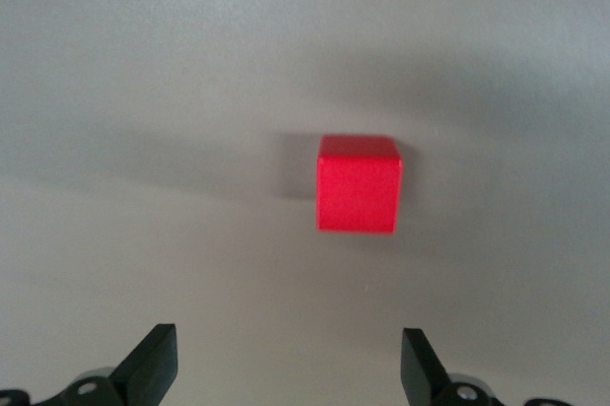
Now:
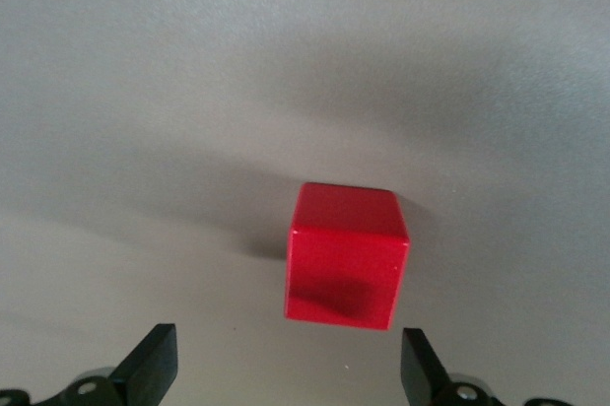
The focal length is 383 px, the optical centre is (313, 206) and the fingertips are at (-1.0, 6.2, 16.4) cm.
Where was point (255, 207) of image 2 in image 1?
[287, 158]
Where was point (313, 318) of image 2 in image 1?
[338, 227]
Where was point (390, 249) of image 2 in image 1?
[390, 168]
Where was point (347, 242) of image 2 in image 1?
[359, 165]
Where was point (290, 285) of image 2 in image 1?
[319, 201]
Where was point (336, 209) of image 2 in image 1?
[349, 146]
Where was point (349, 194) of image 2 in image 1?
[358, 138]
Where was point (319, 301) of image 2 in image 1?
[341, 211]
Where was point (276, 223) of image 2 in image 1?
[304, 170]
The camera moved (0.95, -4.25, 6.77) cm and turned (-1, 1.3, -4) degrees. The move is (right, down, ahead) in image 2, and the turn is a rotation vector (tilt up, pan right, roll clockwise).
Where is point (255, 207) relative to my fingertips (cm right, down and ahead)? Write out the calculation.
Same point in image 1: (287, 158)
Lens distortion: small
Corrected for the turn = (287, 158) rotated by (1, -1.3, 4) degrees = (282, 149)
Disparity in y = 149 - 207 = -58 px
Pixels from centre = 149 - 206 = -57 px
Depth = (focal length * move down - pixels from centre * move ahead) / disparity = (383 * (-4.25) - (-57) * 6.77) / (-58) = (-1627.75 - (-385.89)) / (-58) = -1241.86 / (-58) = 21.4 cm
Right of the camera = (x - centre x) * depth / focal length = (255 - 313) * 21.4 / 383 = -3.2 cm
Down from the camera = (y - centre y) * depth / focal length = (207 - 206) * 21.4 / 383 = 0.1 cm
Offset = (right, down, depth) - fingertips = (-3.2, 0.1, 21.4) - (-1.0, 6.2, 16.4) = (-2.2, -6.1, 5.0) cm
Would closing now pinch that exact spot? no
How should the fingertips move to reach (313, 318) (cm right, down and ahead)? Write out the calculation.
Same point in image 1: (338, 227)
Lens distortion: small
Corrected for the turn = (338, 227) rotated by (1, -1.3, 4) degrees = (328, 222)
Disparity in y = 222 - 318 = -96 px
Pixels from centre = 222 - 206 = 16 px
Depth = (focal length * move down - pixels from centre * move ahead) / disparity = (383 * (-4.25) - 16 * 6.77) / (-96) = (-1627.75 - 108.32) / (-96) = -1736.07 / (-96) = 18.1 cm
Right of the camera = (x - centre x) * depth / focal length = (313 - 313) * 18.1 / 383 = 0.0 cm
Down from the camera = (y - centre y) * depth / focal length = (318 - 206) * 18.1 / 383 = 5.3 cm
Offset = (right, down, depth) - fingertips = (0.0, 5.3, 18.1) - (-1.0, 6.2, 16.4) = (1.0, -0.9, 1.7) cm
Would closing now pinch that exact spot? no
